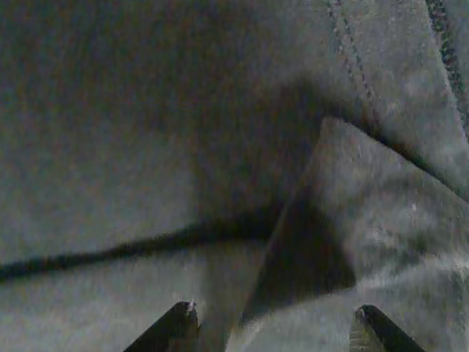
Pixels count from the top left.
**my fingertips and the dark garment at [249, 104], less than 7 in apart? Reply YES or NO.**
YES

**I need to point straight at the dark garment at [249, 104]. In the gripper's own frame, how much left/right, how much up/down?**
left 0.3 in, then up 1.3 in

